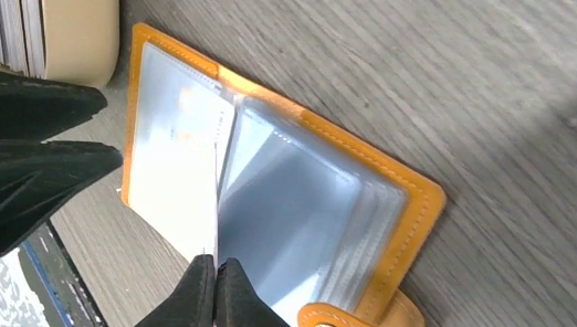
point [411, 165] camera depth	16 centimetres
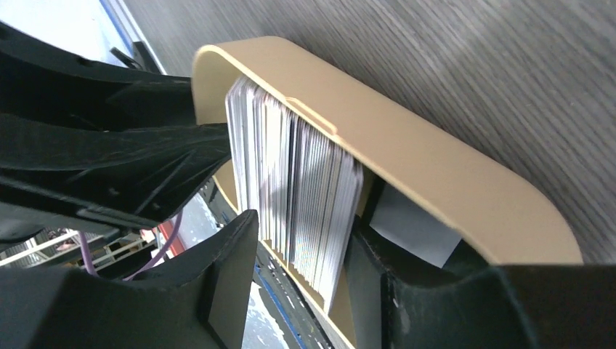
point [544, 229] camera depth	8 centimetres
